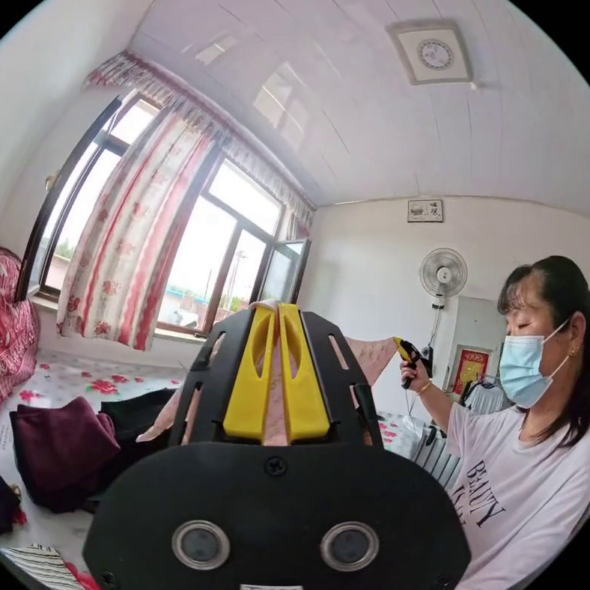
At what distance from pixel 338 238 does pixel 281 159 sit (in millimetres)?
1368

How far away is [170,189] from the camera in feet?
5.196

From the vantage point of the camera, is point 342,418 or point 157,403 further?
point 157,403

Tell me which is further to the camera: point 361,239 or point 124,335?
point 361,239

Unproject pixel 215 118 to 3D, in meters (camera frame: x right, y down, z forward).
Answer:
(-0.828, -1.940, 1.728)

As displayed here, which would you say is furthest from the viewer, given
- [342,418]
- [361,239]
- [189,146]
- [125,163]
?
[361,239]

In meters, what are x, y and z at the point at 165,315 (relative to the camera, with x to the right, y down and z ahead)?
(-1.376, 0.209, 1.966)

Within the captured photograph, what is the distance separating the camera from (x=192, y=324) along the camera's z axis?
7.423 ft

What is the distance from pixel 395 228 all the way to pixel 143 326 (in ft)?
10.017

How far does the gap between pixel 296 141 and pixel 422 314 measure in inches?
97.45

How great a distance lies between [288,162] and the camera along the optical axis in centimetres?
254.5

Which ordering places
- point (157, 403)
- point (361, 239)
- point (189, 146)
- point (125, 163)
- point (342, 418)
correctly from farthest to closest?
point (361, 239)
point (189, 146)
point (125, 163)
point (157, 403)
point (342, 418)

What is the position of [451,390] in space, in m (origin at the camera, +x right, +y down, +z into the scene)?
(1.683, 0.980, 1.743)

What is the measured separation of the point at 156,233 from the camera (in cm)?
155.6

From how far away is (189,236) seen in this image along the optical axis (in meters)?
2.063

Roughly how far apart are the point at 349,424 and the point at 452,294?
2521 millimetres

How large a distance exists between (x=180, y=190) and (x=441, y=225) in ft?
9.648

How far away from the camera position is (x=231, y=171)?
7.821 ft

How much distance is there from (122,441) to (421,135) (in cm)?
296.2

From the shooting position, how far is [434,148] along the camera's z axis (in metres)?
1.632

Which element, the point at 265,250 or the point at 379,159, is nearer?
the point at 379,159

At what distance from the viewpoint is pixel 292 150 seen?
2324mm

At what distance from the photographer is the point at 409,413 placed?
1.904m
